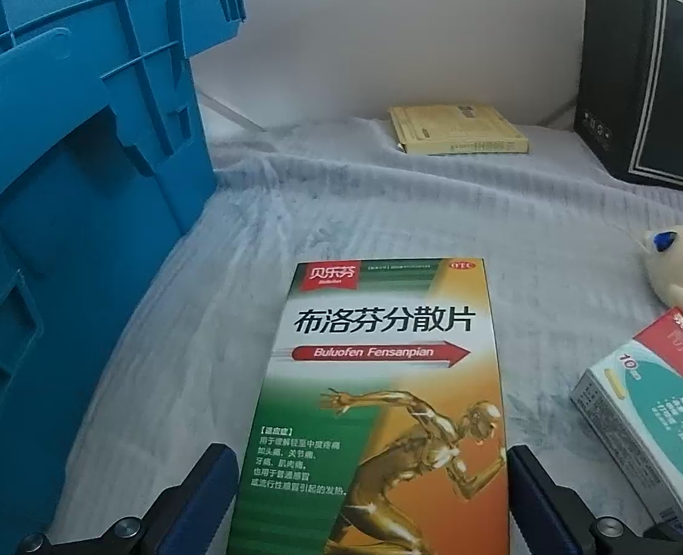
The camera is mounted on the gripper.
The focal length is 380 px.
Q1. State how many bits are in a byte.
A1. Eight bits

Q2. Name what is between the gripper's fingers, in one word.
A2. Box

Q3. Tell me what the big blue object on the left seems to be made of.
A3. It seems to be made of hard plastic.

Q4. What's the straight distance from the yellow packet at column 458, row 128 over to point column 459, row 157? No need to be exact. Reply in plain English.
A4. Best guess: 5 cm.

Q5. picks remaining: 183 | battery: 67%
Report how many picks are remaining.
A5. There are 183 picks remaining.

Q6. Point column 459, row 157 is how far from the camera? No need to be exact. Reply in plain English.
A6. Its depth is about 26 cm.

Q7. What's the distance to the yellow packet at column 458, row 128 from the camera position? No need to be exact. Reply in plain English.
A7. I'd say 29 cm.

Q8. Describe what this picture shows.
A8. A green, white and orange medicine box sits between dark gripper fingers on a pale cloth, with a blue plastic crate on the left and a few other boxes nearby.

